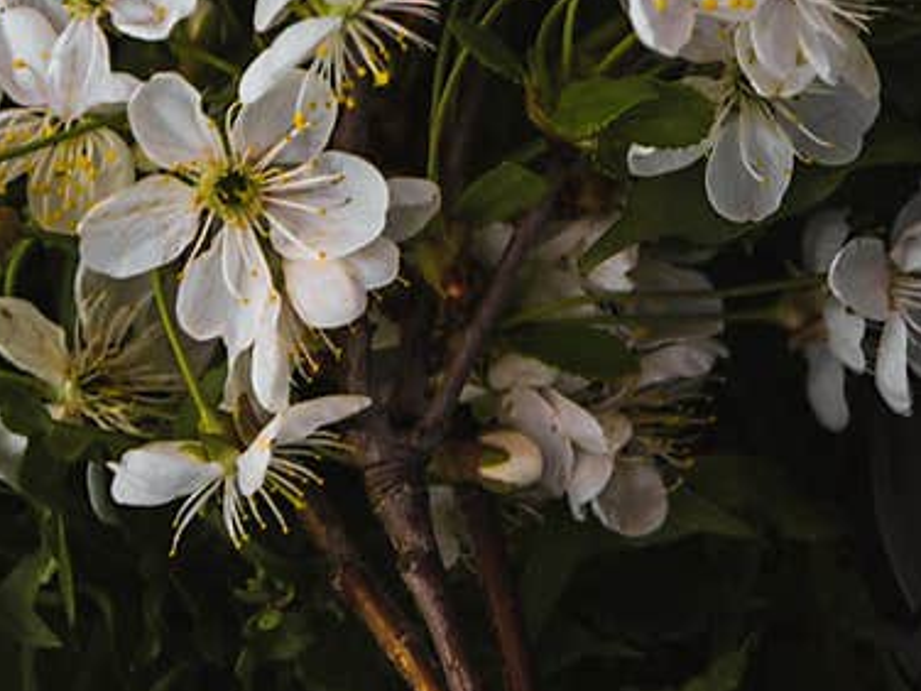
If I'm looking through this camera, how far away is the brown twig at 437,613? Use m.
Approx. 0.310 m.
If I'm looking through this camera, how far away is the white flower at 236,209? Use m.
Approx. 0.284 m.
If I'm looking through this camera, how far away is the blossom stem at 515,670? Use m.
Approx. 0.323 m.
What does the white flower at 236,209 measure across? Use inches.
Approx. 1.0 in.
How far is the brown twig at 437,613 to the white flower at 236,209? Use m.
Approx. 0.046 m.
